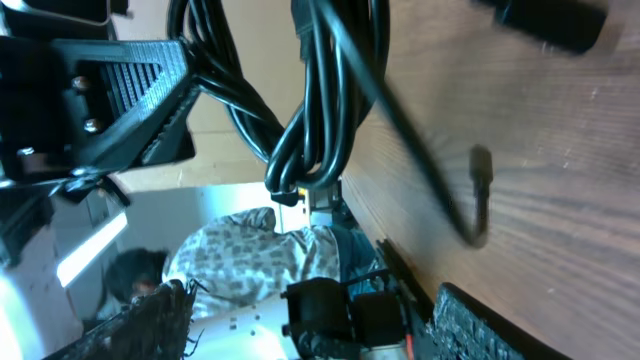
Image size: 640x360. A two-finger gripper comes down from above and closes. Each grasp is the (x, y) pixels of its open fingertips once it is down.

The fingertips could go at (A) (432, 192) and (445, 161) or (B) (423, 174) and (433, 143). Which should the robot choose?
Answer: A

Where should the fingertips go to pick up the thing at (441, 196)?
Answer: [[428, 191], [448, 162]]

